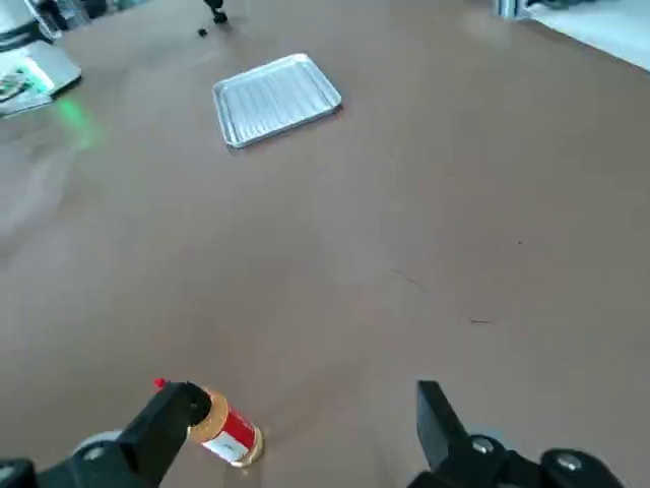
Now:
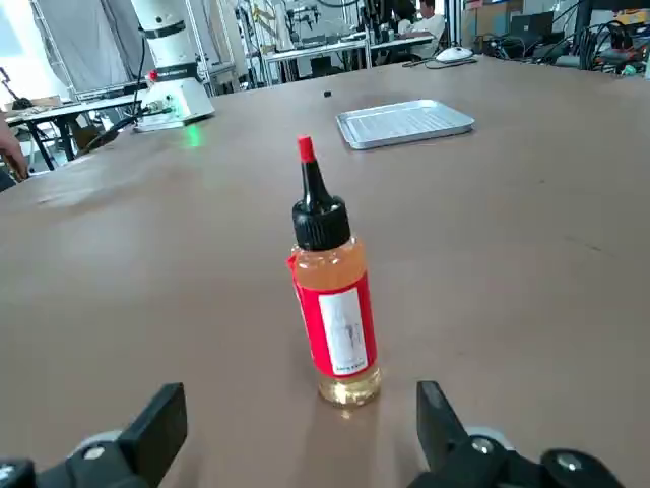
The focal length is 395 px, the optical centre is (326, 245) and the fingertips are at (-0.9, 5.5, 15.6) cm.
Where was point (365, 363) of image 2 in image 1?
[246, 449]
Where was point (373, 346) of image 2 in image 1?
[249, 438]
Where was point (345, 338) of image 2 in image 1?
[228, 450]
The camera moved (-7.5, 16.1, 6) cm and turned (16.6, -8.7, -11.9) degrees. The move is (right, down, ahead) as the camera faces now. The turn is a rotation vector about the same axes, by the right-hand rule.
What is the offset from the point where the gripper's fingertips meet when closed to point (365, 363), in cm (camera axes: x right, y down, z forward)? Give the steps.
In image 1: (246, 449)
Lens distortion: small
With the camera's turn undone = (246, 449) rotated by (-16.6, 8.7, 11.9) degrees = (236, 593)
Disparity in y = 593 - 363 = 230 px
Pixels from centre = 593 - 245 = 348 px
Depth = (focal length · move down - pixels from centre · move ahead) / disparity = (395 · 16.1 - 348 · 6) / 230 = (6359.5 - 2088) / 230 = 4271.5 / 230 = 18.6 cm
Right of the camera = (x - centre x) · depth / focal length = (365 - 326) · 18.6 / 395 = 1.8 cm
Down from the camera = (y - centre y) · depth / focal length = (363 - 245) · 18.6 / 395 = 5.6 cm
From the fingertips = (right, down, depth) - fingertips = (1.8, 5.6, 18.6) - (-0.9, 5.5, 15.6) = (2.7, 0.1, 3.0) cm
Between the fingers? no
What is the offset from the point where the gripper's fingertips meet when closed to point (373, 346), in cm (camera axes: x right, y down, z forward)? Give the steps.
In image 1: (249, 438)
Lens distortion: small
With the camera's turn undone = (249, 438) rotated by (-16.6, 8.7, 11.9) degrees = (243, 579)
Disparity in y = 579 - 346 = 233 px
Pixels from centre = 579 - 245 = 334 px
Depth = (focal length · move down - pixels from centre · move ahead) / disparity = (395 · 16.1 - 334 · 6) / 233 = (6359.5 - 2004) / 233 = 4355.5 / 233 = 18.7 cm
Right of the camera = (x - centre x) · depth / focal length = (373 - 326) · 18.7 / 395 = 2.2 cm
Down from the camera = (y - centre y) · depth / focal length = (346 - 245) · 18.7 / 395 = 4.8 cm
From the fingertips = (right, down, depth) - fingertips = (2.2, 4.8, 18.7) - (-0.9, 5.5, 15.6) = (3.1, -0.7, 3.1) cm
Between the fingers? no
